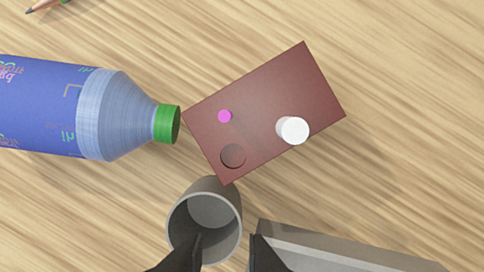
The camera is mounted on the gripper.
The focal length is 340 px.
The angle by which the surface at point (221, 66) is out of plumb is 90 degrees.
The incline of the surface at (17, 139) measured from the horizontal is 43 degrees.
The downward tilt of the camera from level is 86 degrees.
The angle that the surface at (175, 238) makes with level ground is 90 degrees.
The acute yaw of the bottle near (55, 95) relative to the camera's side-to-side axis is 8 degrees.
